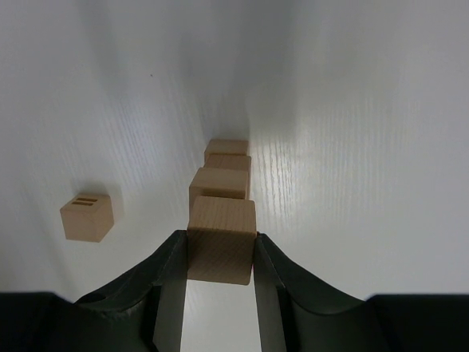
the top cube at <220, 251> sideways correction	1 mm right
